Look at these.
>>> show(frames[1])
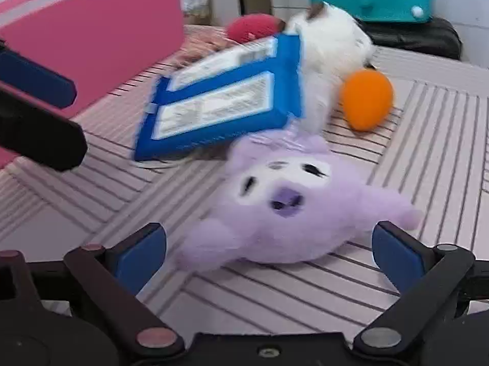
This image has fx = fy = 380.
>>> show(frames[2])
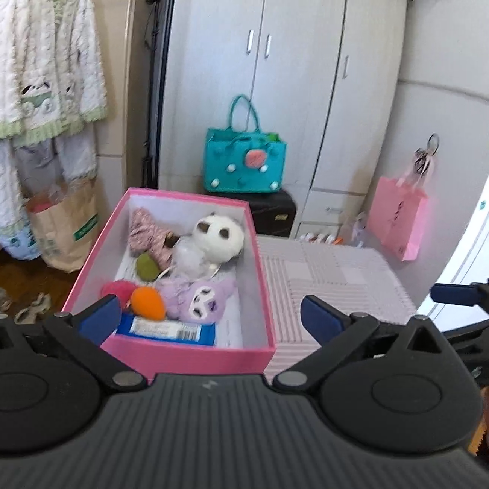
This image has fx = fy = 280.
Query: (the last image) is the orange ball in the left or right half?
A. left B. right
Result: A. left
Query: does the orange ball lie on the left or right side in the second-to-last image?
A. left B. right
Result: B. right
